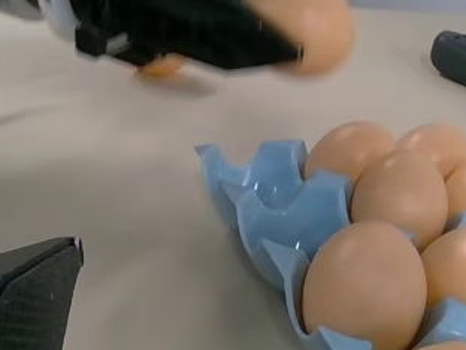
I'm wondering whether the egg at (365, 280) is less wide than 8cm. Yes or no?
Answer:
yes
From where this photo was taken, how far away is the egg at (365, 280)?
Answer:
Approximately 19.7cm.
